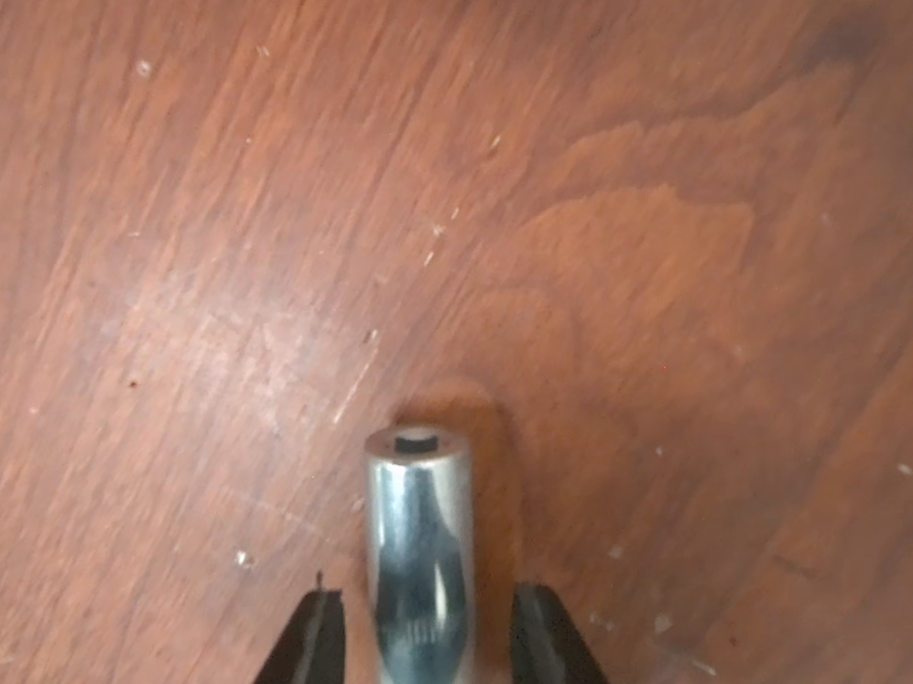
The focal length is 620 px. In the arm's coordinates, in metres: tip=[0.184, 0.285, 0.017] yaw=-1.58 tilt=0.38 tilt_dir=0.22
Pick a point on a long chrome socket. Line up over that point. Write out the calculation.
Long chrome socket: at (417, 461)
Spot straight below the gripper: (437, 629)
Gap right in the picture ≈ -0.003 m
Gap up in the picture ≈ 0.025 m
Picture right, in the arm's axes = (cos(yaw), sin(yaw)) = (cos(-1.58), sin(-1.58)) = (-0.009, -1.000)
Picture up, in the arm's axes = (-sin(yaw), cos(yaw)) = (1.000, -0.009)
Move = gap right · picture right + gap up · picture up = -0.003 · (-0.009, -1.000) + 0.025 · (1.000, -0.009) = (0.025, 0.003) m
New position = tip + move = (0.184, 0.285) + (0.025, 0.003) = (0.209, 0.288) m
Distance to move = √(0.025² + 0.003²) = 0.025 m
Lined up to begin with (within 0.02 m)? 0.025 ≥ 0.02, so no
